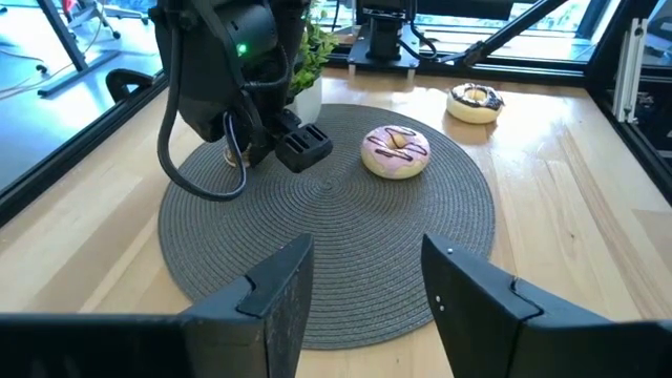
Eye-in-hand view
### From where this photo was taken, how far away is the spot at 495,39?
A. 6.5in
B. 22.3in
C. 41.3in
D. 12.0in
B. 22.3in

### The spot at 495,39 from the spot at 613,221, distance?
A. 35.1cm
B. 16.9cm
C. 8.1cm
A. 35.1cm

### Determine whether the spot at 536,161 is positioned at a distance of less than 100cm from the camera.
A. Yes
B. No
A. Yes

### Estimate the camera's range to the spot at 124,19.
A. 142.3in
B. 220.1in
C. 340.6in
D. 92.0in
A. 142.3in

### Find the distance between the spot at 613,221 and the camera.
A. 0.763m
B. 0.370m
B. 0.370m

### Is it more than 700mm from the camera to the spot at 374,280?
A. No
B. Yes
A. No

